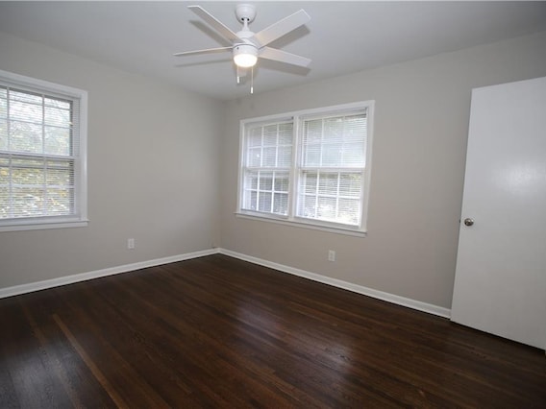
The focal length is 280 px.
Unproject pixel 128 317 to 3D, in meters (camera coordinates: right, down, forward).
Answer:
(-1.30, 1.01, 2.45)

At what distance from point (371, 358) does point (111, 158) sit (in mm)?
3431

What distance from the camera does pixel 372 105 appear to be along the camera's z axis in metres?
3.19

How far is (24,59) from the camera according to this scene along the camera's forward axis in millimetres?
2660

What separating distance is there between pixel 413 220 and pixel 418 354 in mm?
1317

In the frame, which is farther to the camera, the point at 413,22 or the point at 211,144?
the point at 211,144

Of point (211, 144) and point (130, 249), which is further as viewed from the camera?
point (211, 144)

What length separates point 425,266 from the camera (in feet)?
9.59

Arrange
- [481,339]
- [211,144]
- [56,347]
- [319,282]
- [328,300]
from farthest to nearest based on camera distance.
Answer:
[211,144] > [319,282] > [328,300] > [481,339] > [56,347]

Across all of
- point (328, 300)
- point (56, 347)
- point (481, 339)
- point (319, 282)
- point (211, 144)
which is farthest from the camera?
point (211, 144)

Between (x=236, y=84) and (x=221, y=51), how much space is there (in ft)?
6.16

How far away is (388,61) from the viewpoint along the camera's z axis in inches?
118

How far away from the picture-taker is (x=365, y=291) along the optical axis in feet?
10.8

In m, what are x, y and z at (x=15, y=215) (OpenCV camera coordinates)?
(-2.63, 0.11, 2.75)

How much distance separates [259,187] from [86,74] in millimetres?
2600

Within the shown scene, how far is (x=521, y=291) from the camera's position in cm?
238

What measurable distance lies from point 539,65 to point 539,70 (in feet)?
0.13

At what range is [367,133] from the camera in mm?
3248

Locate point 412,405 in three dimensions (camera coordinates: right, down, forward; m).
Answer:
(0.80, 1.16, 1.66)

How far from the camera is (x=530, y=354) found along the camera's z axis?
2.26m

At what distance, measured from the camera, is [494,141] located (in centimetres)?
246

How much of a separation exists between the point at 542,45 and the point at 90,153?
4427 millimetres

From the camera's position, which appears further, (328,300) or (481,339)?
(328,300)
